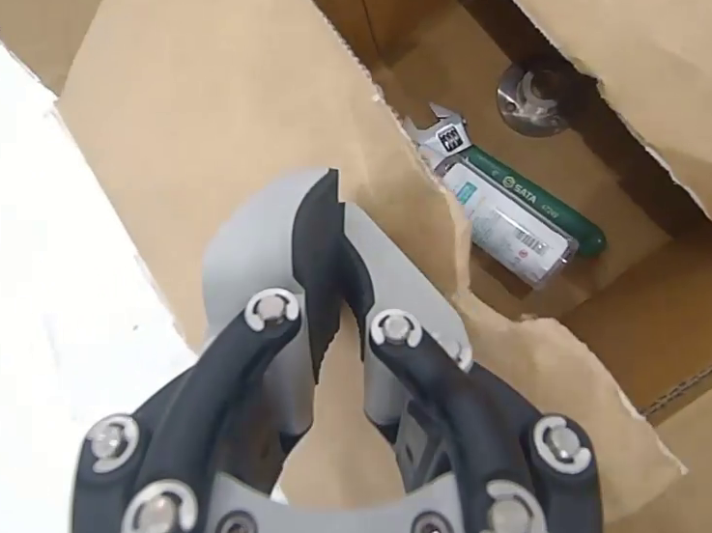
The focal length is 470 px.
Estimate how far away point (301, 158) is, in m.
0.16
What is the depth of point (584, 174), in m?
0.30
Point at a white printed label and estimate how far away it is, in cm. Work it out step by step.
Location: (508, 231)
Endpoints: (480, 247), (515, 201)
Apparent size = sqrt((515 - 480)**2 + (247 - 201)**2) = 58 px
Real size ~ 3.5 cm
Depth = focal length * real size / apparent size = 470 * 3.5 / 58 = 28.4 cm
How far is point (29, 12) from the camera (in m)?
0.19
